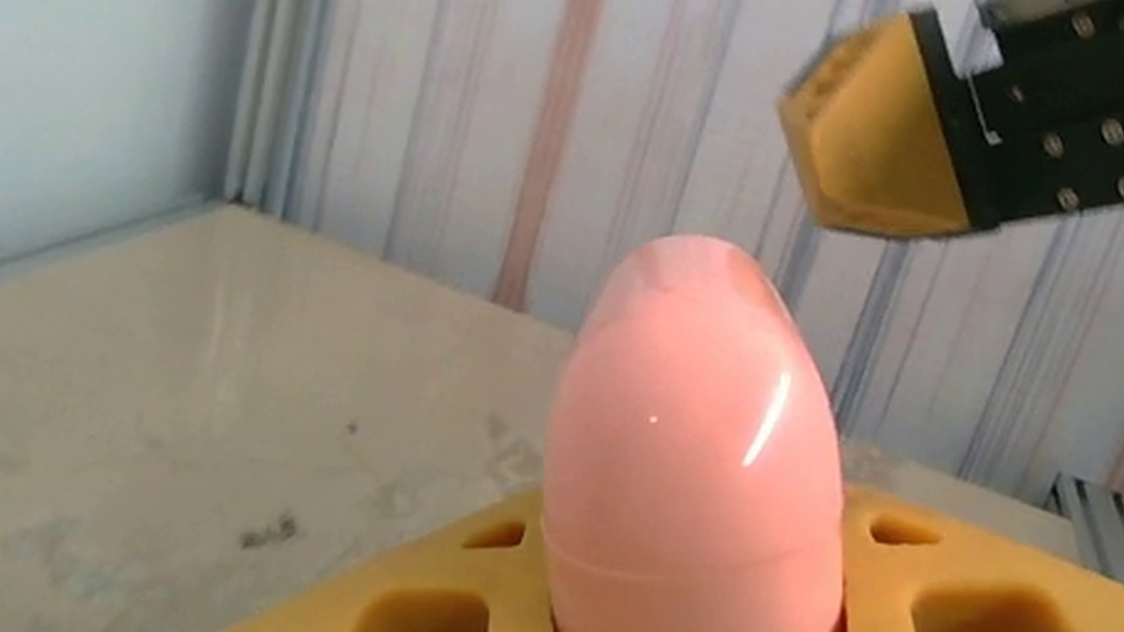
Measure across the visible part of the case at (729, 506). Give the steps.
True size ≈ 2.1 cm
Endpoints: (544, 510), (843, 505)
Size in pixels = √((843 - 544)² + (510 - 505)²) = 299 px
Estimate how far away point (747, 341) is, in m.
0.067
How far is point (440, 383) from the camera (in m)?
0.627
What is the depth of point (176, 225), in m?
0.732
